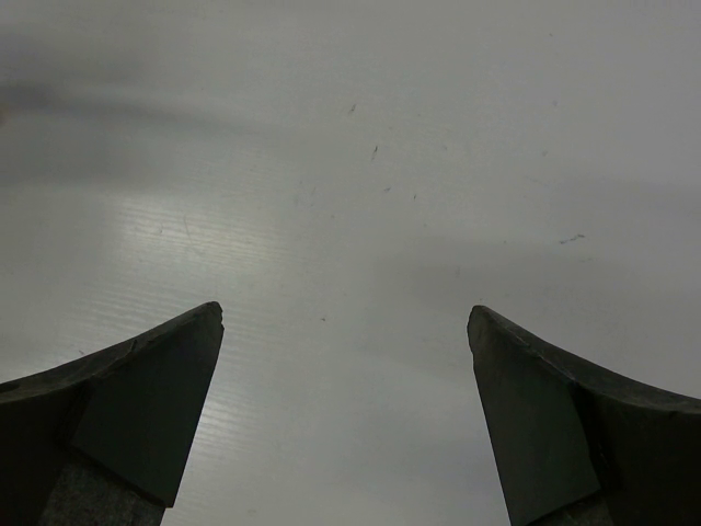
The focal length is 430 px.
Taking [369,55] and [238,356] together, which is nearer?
[238,356]

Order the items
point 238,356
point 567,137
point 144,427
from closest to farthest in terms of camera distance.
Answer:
point 144,427
point 238,356
point 567,137

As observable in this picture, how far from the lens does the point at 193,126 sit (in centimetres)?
30.4

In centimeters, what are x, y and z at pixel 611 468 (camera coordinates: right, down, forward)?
(3.8, 3.1, 6.4)

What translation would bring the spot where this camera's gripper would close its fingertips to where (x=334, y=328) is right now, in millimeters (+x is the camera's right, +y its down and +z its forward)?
(-11, 26, 136)

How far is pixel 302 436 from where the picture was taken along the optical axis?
0.28 m

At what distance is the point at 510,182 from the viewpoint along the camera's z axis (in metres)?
0.30

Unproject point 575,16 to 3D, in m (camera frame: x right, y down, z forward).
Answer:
(0.160, -0.181, 0.315)

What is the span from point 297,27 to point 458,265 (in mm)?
209

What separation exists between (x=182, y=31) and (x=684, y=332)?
41.1 centimetres

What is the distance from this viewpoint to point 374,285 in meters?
0.29

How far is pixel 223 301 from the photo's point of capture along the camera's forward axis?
0.943 ft

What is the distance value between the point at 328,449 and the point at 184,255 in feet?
0.52

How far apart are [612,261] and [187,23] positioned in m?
0.35

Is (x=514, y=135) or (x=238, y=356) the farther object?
(x=514, y=135)

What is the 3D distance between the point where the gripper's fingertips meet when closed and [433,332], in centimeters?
14.9

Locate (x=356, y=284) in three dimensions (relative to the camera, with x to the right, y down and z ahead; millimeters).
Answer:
(-2, 16, 289)

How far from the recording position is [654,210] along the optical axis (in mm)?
296

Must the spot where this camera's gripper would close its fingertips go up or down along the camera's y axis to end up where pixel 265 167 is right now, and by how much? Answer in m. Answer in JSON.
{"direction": "up", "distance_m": 0.084}

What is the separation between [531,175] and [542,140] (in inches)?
1.08

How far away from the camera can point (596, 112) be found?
0.30 metres

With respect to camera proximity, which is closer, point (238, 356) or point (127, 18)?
point (238, 356)

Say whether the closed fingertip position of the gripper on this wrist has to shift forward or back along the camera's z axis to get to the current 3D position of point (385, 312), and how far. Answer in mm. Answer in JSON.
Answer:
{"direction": "forward", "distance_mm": 137}

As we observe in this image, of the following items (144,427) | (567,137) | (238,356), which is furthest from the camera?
(567,137)

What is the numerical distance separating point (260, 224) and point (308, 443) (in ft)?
0.48

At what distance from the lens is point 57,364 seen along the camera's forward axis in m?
0.28

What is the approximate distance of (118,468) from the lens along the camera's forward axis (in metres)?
0.09
